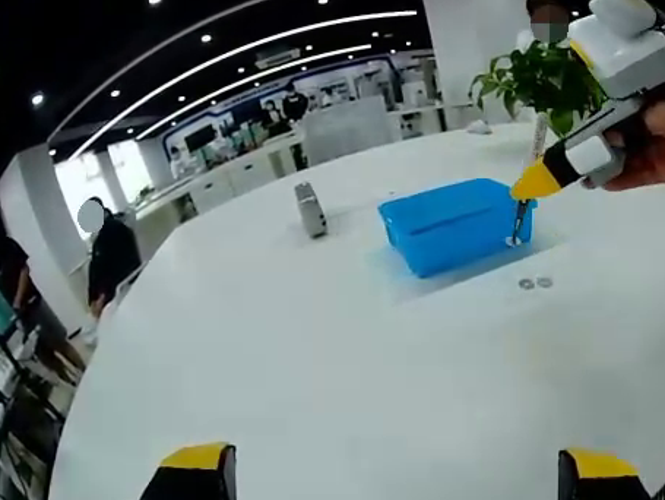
The range from the camera to the point at (141,220) is 267 cm.
The point at (146,315) has a depth from the camera of 51 cm.
The image puts the point at (461,86) at a depth of 271 cm.
The direct distance between the point at (621,183) and the point at (461,86) works out to 322 cm.
The distance between the lens and the point at (390,386) is 22 cm.
The point at (626,269) appears at a camera distance of 22 cm.
